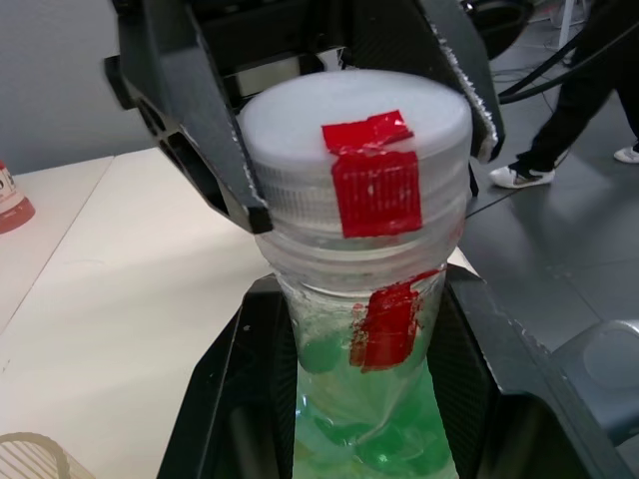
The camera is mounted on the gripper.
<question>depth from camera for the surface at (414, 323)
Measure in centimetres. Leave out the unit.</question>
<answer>6.5</answer>
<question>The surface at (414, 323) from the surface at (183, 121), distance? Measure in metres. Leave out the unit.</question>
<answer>0.050</answer>
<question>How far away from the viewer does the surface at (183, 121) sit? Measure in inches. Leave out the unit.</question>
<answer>2.5</answer>
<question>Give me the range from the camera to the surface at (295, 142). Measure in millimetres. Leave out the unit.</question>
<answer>56</answer>
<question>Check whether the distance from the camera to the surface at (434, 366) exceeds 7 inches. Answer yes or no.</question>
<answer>No</answer>
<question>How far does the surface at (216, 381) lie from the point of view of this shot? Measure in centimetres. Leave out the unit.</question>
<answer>6.1</answer>
